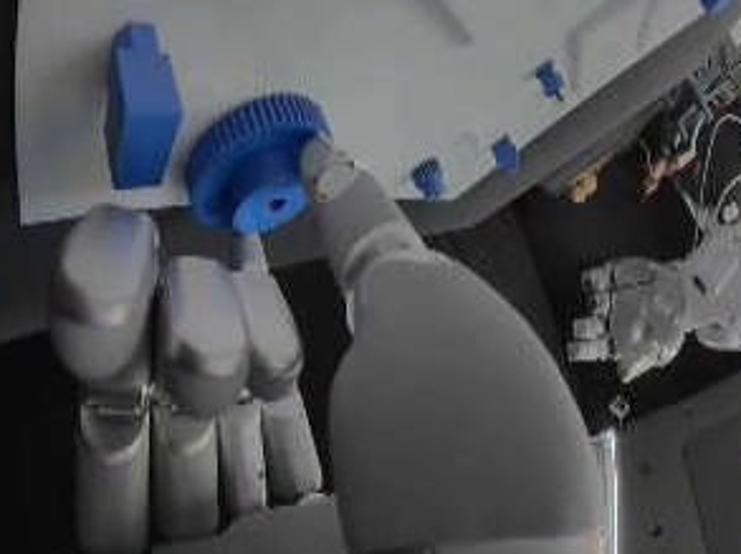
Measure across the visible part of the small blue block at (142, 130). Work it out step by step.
True size ≈ 3.1 cm
Edges: (142, 24), (142, 188)
Size in the image = 188 - 24 = 164 px
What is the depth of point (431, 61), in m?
0.127
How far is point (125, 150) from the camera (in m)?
0.061
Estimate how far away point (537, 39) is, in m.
0.136
